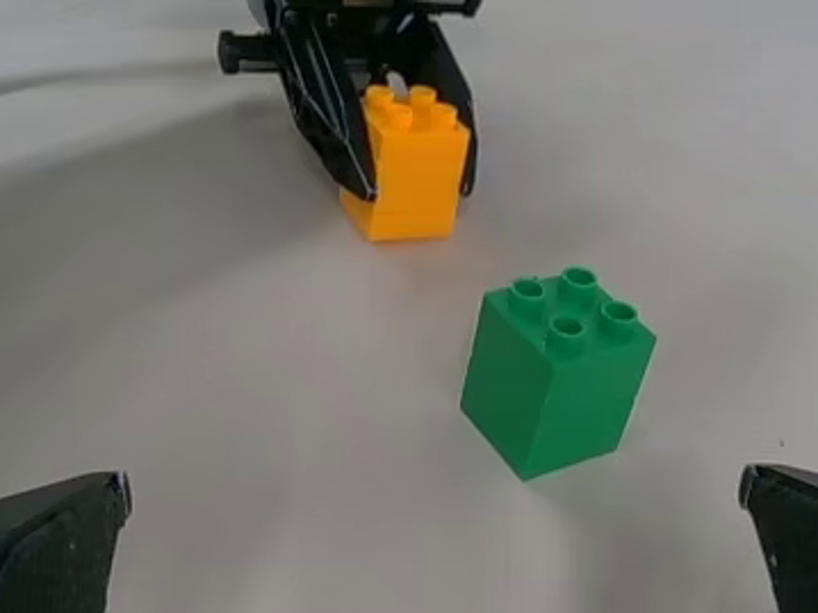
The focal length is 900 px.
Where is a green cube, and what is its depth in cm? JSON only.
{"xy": [561, 349], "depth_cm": 20.7}
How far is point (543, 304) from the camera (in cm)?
21.7
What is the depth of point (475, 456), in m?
0.238
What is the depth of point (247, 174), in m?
0.328
